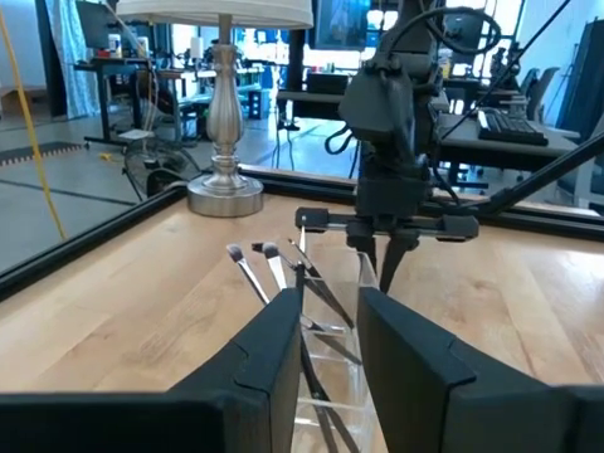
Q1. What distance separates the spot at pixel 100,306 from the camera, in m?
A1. 0.4

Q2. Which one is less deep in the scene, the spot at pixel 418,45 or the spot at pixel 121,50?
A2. spot at pixel 418,45

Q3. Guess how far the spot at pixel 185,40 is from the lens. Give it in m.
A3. 4.2

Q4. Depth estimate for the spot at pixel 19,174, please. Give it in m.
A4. 3.4

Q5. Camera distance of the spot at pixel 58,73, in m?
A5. 5.1

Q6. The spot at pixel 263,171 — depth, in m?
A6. 0.8

